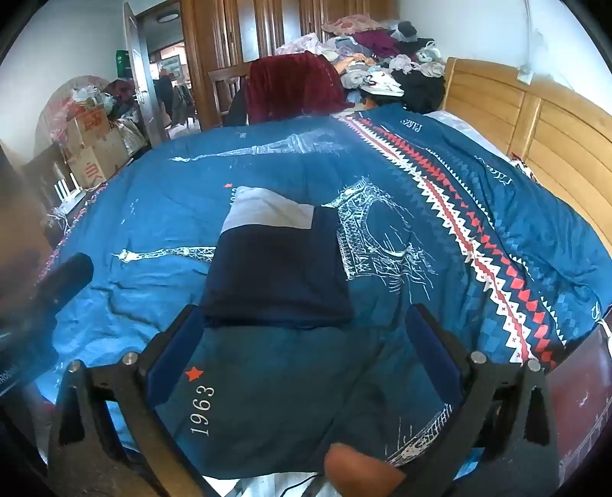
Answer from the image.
Input: For this image, determine the depth of pixel (x=345, y=47). In inches, please.
Output: ~50 inches
Input: If I'm looking through this camera, how far away is pixel (x=482, y=203) in inches?
Output: ~19 inches
Input: For the log: distance between pixel (x=498, y=273) and pixel (x=327, y=414) in inches?
Output: ~17 inches
